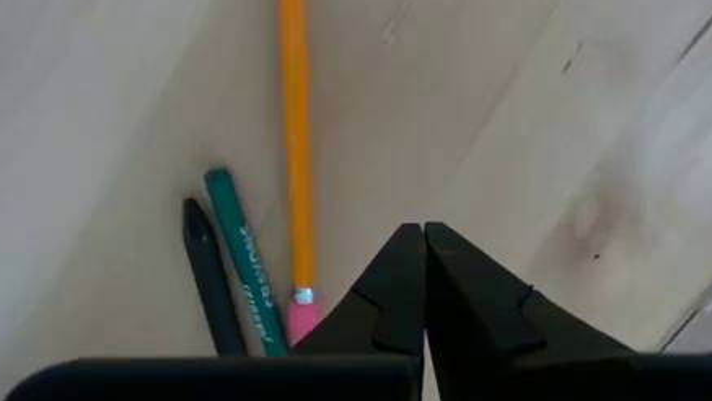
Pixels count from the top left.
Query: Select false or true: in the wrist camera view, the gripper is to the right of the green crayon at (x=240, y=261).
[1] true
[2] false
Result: [1] true
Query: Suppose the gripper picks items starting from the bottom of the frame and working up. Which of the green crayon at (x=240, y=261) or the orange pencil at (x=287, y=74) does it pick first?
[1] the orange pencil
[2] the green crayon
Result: [2] the green crayon
